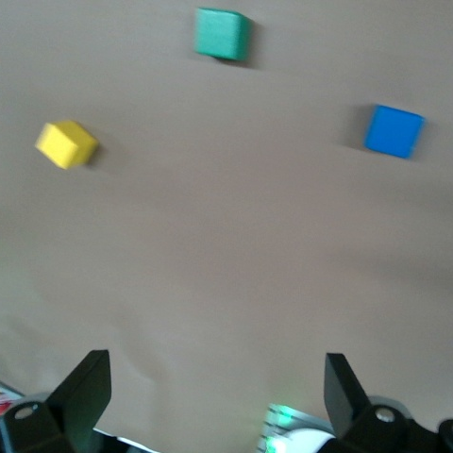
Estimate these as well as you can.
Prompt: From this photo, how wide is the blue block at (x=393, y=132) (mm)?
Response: 53 millimeters

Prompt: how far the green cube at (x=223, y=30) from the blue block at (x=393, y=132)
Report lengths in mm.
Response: 227 millimeters

